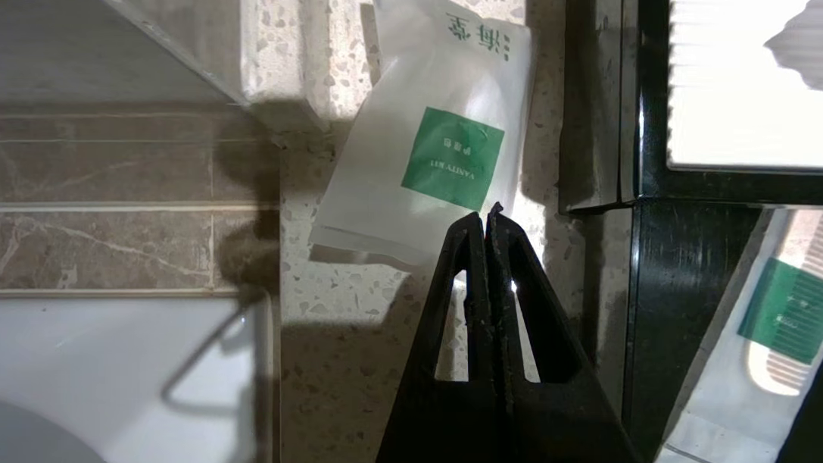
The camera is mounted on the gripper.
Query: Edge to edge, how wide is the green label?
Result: 3 cm, roughly.
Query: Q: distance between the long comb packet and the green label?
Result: Roughly 13 cm.
